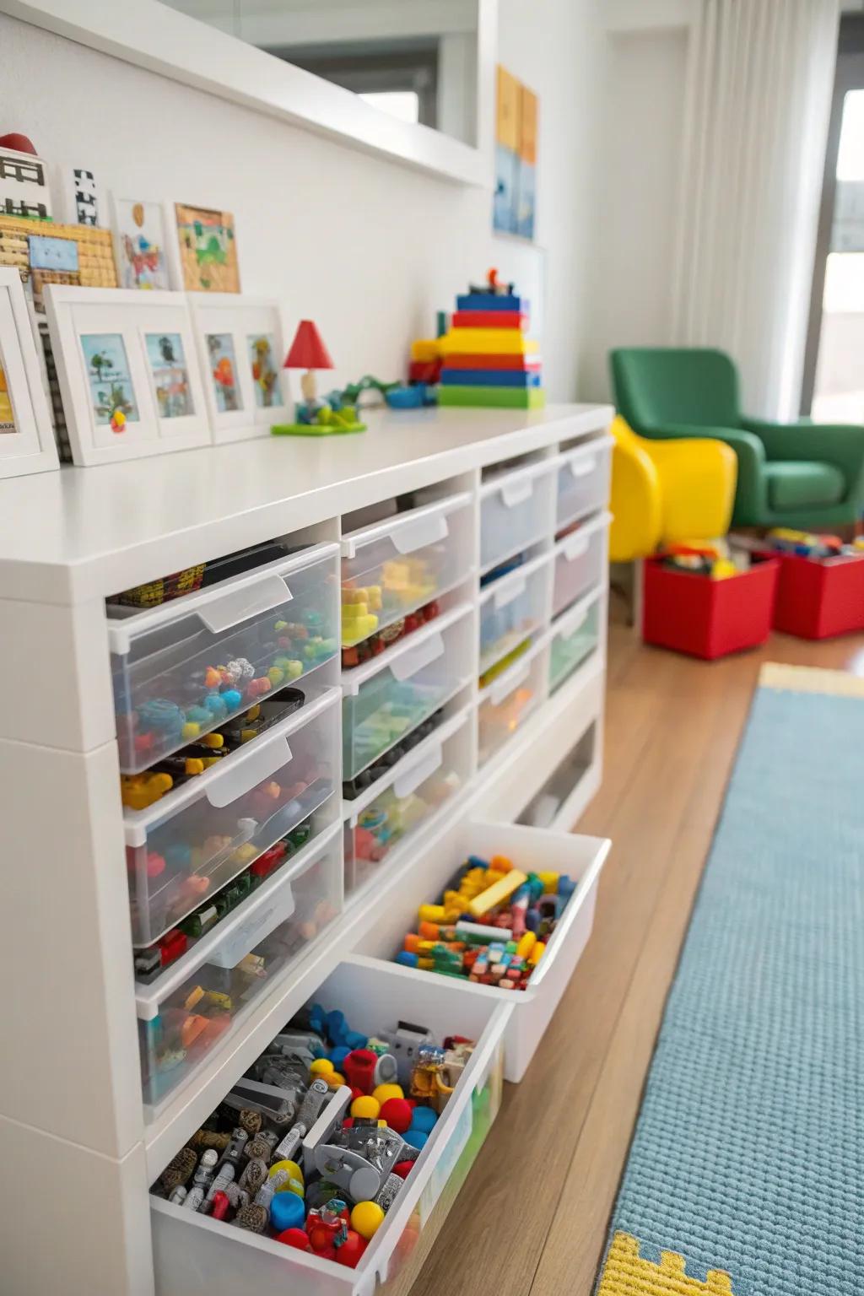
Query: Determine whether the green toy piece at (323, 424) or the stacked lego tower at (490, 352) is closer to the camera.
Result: the green toy piece
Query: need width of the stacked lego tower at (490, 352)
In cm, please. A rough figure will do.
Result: 17 cm
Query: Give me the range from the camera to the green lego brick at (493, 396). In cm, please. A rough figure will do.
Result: 294 cm
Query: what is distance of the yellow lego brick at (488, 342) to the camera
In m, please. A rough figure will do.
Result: 2.95 m
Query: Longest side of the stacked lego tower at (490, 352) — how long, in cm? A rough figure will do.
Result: 25 cm
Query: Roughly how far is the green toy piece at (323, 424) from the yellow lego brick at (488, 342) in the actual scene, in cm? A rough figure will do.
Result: 56 cm
